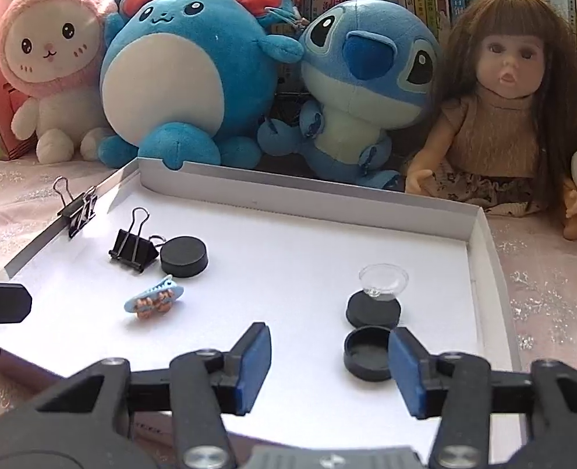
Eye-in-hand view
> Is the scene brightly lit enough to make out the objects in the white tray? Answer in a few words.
Yes, it's well lit
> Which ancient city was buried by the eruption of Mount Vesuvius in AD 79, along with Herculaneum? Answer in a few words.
Pompeii
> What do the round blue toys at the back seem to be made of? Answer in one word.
Plush
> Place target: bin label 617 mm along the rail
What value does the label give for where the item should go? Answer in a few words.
617 mm along the rail
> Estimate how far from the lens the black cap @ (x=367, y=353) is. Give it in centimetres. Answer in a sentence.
I'd estimate 22.9 centimetres.
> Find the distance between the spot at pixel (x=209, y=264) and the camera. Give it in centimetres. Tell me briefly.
30.3 centimetres or so.
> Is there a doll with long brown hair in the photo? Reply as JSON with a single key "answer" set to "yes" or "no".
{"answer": "yes"}
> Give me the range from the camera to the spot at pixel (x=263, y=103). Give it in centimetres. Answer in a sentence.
I'd say 41.3 centimetres.
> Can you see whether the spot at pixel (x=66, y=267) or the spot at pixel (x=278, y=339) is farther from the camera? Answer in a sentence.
That would be the spot at pixel (x=66, y=267).
